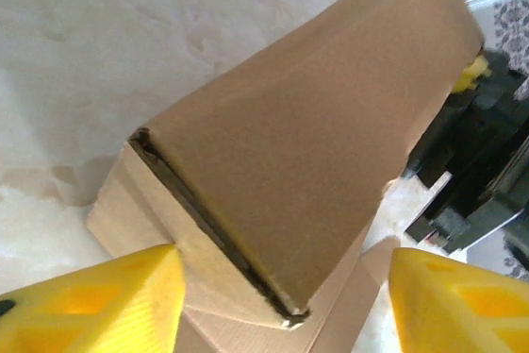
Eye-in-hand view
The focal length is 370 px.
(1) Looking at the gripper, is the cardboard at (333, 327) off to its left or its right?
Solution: Right.
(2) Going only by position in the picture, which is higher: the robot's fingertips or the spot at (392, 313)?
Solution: The robot's fingertips.
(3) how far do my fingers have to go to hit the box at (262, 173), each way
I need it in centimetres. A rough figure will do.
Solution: Left: 1 cm, then up: 3 cm, then forward: 0 cm.
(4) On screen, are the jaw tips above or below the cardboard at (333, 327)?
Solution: Above.
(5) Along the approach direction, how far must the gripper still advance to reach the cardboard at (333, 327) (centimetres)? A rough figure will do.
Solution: 15 cm.
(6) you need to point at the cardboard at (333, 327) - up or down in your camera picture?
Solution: Down.
